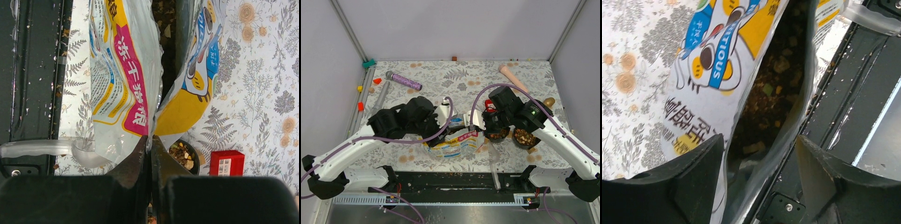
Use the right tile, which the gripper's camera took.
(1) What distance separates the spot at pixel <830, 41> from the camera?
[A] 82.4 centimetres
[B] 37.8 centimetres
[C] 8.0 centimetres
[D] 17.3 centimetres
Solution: [B] 37.8 centimetres
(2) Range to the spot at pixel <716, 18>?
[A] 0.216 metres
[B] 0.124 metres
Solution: [A] 0.216 metres
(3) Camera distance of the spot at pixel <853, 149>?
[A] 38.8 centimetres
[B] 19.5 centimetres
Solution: [A] 38.8 centimetres
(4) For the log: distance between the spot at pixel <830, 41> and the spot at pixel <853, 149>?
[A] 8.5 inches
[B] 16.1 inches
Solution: [A] 8.5 inches
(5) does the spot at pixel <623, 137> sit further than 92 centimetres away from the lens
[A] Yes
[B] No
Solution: [B] No
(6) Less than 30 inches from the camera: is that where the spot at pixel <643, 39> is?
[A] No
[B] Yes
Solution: [B] Yes
